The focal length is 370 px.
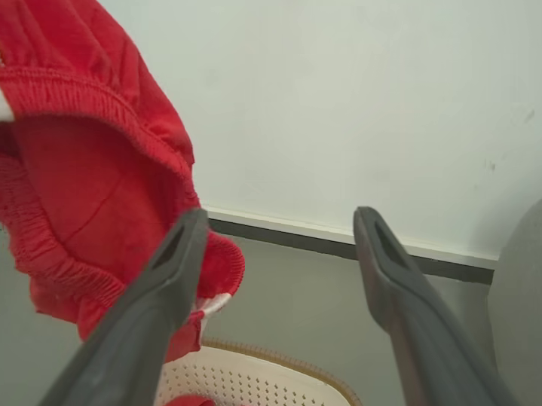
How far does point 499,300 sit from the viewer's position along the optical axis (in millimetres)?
480

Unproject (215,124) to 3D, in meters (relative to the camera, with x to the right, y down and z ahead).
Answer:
(-0.110, -0.156, 0.735)

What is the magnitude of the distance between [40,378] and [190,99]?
1.840ft

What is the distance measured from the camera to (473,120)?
54.6 centimetres

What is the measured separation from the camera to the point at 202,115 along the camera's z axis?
2.416 ft

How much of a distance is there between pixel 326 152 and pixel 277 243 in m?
0.263

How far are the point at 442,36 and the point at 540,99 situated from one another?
0.551ft

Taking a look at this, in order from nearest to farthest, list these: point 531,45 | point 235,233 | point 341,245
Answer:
point 531,45, point 341,245, point 235,233

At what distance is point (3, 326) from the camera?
72.0cm

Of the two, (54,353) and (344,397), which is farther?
(54,353)

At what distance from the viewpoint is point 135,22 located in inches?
27.04

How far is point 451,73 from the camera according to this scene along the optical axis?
528 millimetres

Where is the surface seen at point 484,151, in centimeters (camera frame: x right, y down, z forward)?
(34.1, -8.3, 56.2)

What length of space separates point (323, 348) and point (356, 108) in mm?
413

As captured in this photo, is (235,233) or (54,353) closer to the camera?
(54,353)

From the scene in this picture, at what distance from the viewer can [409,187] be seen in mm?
642

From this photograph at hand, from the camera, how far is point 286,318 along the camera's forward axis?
2.218ft

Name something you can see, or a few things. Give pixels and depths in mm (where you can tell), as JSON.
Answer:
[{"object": "lifted garment", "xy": [60, 150]}, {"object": "cream perforated basket", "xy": [278, 388], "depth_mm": 463}]
